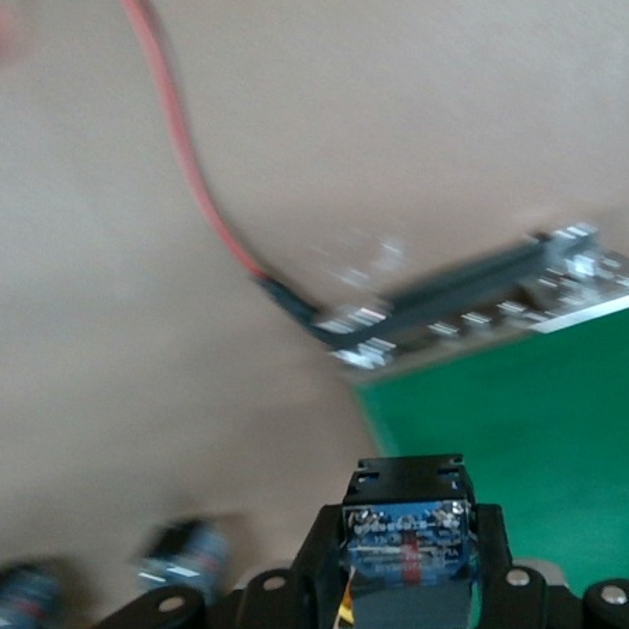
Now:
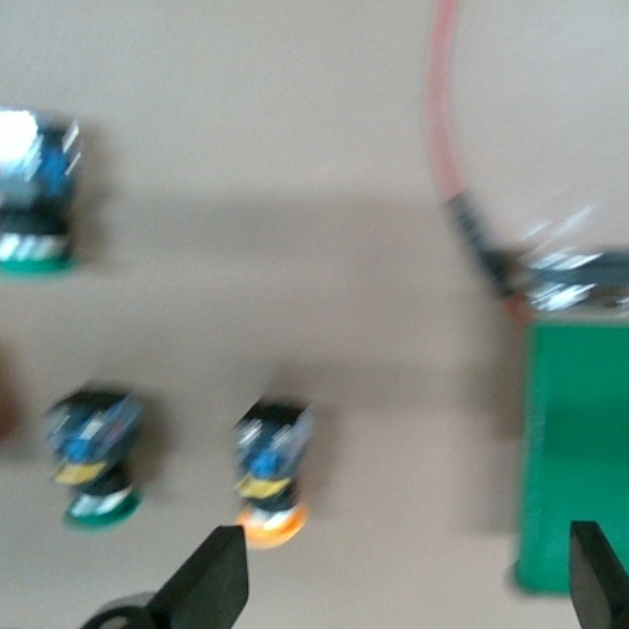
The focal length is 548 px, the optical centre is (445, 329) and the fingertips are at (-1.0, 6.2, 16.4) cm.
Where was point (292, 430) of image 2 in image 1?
[195, 547]
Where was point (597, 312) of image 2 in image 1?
[416, 356]
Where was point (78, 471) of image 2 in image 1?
out of view
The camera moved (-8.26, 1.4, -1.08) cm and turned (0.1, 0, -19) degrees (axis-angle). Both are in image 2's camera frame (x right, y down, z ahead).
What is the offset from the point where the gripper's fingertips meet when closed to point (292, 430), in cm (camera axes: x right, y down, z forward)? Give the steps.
Same point in image 1: (195, 547)
Lens distortion: small
With the camera's turn undone = (195, 547) rotated by (-0.1, 0, 19) degrees = (137, 455)
Shift in x = 137 - 292 = -155 px
Pixels from centre = 137 - 445 = -308 px
Depth = (focal length * move right - pixels from centre * move ahead) / shift = (548 * (-8.26) - (-308) * (-1.08)) / (-155) = (-4526.48 - 332.64) / (-155) = -4859.12 / (-155) = 31.3 cm
Right of the camera = (x - centre x) * depth / focal length = (292 - 445) * 31.3 / 548 = -8.7 cm
Down from the camera = (y - centre y) * depth / focal length = (430 - 329) * 31.3 / 548 = 5.8 cm
Offset = (right, down, depth) - fingertips = (-8.7, 5.8, 31.3) - (-1.0, 6.2, 16.4) = (-7.7, -0.4, 14.9) cm
Between the fingers? no
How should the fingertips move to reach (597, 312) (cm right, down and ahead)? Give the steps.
Same point in image 1: (416, 356)
Lens distortion: small
With the camera's turn undone = (416, 356) rotated by (-0.1, 0, 19) degrees = (409, 346)
Shift in x = 409 - 597 = -188 px
Pixels from centre = 409 - 445 = -36 px
Depth = (focal length * move right - pixels from centre * move ahead) / shift = (548 * (-8.26) - (-36) * (-1.08)) / (-188) = (-4526.48 - 38.88) / (-188) = -4565.36 / (-188) = 24.3 cm
Right of the camera = (x - centre x) * depth / focal length = (597 - 445) * 24.3 / 548 = 6.7 cm
Down from the camera = (y - centre y) * depth / focal length = (312 - 329) * 24.3 / 548 = -0.8 cm
Offset = (right, down, depth) - fingertips = (6.7, -0.8, 24.3) - (-1.0, 6.2, 16.4) = (7.7, -7.0, 7.9) cm
Between the fingers? no
